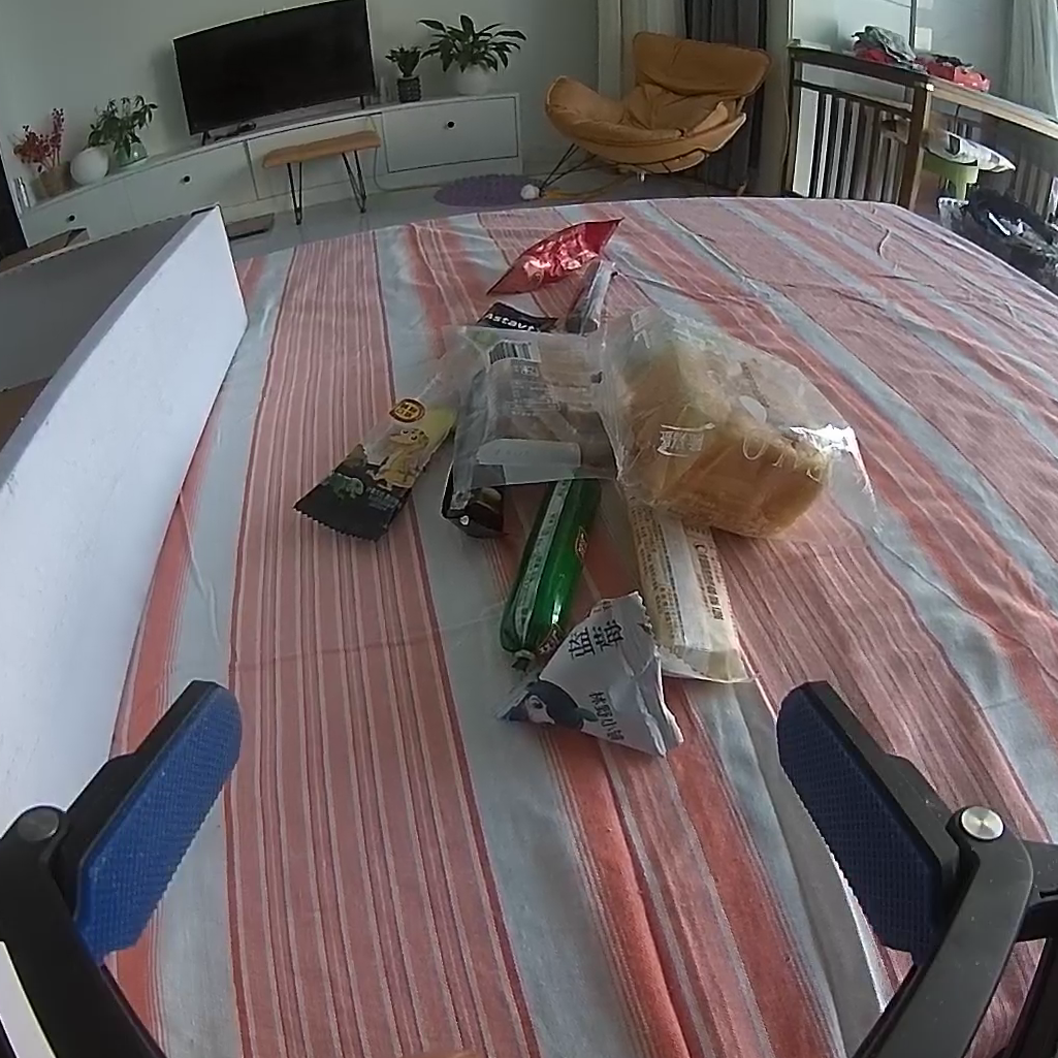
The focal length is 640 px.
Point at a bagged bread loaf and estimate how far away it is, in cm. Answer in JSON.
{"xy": [719, 438], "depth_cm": 22.6}
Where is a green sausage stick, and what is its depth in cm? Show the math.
Location: (549, 564)
Edges: (519, 563), (579, 579)
Size in the image = √((579 - 519)² + (579 - 563)²) = 62 px
Real size ≈ 2.4 cm
Distance = focal length × real size / size in the image = 640 × 2.4 / 62 = 24.8 cm
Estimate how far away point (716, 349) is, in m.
0.255
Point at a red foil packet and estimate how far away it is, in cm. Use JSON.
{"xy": [557, 253], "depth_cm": 46.6}
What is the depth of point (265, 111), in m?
2.326
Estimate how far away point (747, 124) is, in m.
2.206
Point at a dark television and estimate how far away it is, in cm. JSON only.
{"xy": [276, 63], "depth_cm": 219.1}
